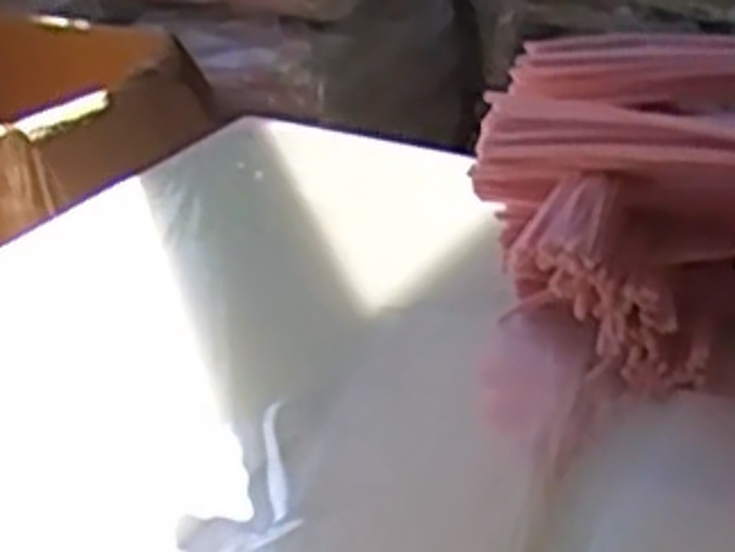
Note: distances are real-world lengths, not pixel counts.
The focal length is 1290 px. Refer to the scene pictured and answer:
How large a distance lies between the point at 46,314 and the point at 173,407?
0.182 metres

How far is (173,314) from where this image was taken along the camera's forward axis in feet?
3.834

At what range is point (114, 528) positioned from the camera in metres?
1.174

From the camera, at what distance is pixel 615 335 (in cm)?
81.1

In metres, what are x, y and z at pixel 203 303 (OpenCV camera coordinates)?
(-0.157, 0.026, 1.244)

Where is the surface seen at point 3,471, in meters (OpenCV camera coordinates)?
(-0.300, 0.161, 1.074)

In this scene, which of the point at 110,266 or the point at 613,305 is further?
the point at 110,266

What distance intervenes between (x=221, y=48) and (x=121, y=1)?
33.4 cm

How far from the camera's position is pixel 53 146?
1.406 meters

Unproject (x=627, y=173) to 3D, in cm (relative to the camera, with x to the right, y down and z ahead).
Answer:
(16.9, -6.6, 83.9)

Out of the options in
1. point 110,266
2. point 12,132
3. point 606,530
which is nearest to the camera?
point 606,530

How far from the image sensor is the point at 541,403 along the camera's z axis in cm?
80.8

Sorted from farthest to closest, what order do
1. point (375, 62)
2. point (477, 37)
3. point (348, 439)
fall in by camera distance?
point (477, 37), point (375, 62), point (348, 439)

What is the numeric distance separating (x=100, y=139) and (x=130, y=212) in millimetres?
385

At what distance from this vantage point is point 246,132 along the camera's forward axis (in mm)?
1265

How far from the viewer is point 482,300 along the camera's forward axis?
959mm

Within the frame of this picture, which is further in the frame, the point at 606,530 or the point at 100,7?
the point at 100,7

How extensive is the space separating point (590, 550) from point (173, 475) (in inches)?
24.88

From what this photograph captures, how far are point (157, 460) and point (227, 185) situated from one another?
269 millimetres

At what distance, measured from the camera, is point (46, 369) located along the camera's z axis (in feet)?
3.537

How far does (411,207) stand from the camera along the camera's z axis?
1524 mm

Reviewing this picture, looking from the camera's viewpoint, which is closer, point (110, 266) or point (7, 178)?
point (110, 266)

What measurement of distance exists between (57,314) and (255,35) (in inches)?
31.77
